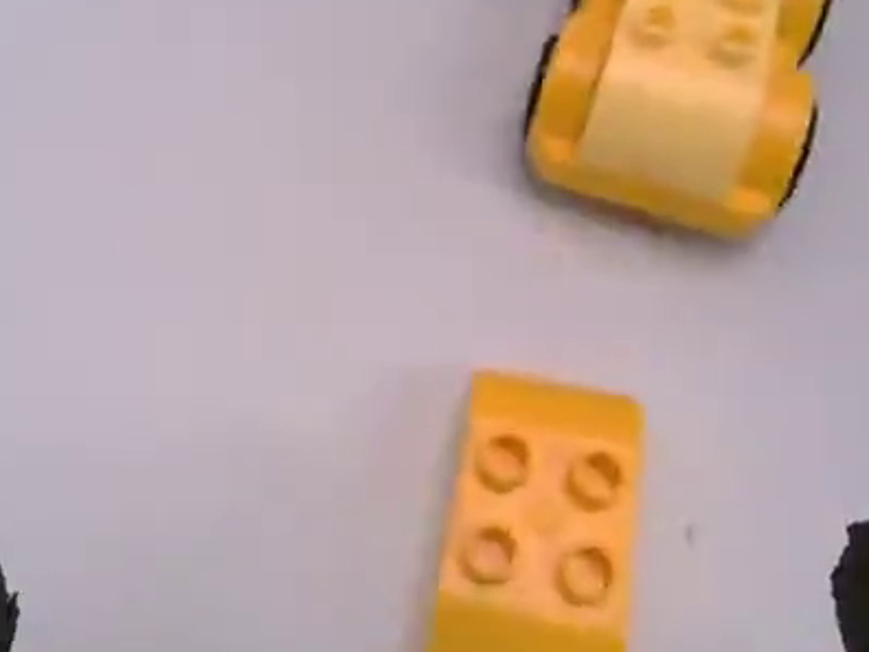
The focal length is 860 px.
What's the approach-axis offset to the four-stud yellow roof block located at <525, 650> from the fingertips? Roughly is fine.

3 centimeters

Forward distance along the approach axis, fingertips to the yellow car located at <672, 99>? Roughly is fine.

10 centimeters

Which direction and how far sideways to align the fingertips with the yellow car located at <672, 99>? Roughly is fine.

Right 5 centimeters

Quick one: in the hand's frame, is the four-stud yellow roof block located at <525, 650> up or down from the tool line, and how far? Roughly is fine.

Down 4 centimeters

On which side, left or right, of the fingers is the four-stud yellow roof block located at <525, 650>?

Right

